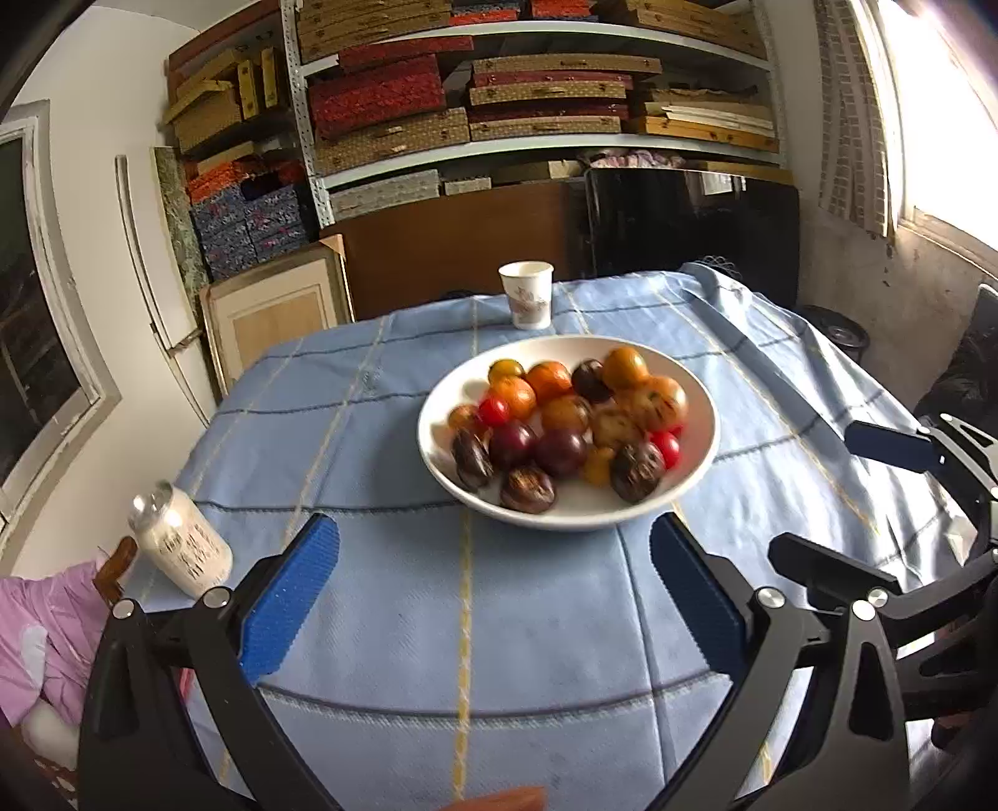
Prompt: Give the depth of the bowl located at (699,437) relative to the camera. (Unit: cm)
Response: 28.0

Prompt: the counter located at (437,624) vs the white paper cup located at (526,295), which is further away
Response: white paper cup

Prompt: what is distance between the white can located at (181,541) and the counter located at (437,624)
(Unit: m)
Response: 0.203

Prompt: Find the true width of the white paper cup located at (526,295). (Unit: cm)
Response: 6.4

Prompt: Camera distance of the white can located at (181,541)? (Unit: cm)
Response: 20.6

